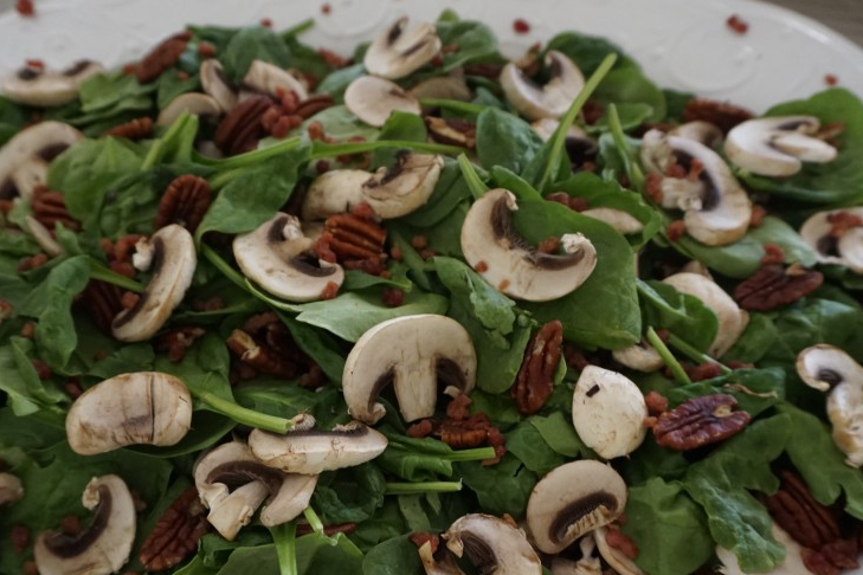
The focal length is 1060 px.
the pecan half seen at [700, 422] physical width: 14 millimeters
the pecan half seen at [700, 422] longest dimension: 29 millimeters
